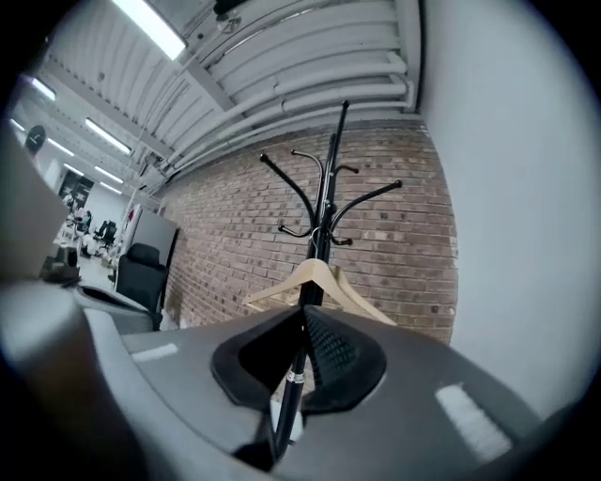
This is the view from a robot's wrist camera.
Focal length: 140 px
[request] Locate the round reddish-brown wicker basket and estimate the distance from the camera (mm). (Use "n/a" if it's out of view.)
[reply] n/a
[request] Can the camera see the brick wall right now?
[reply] yes
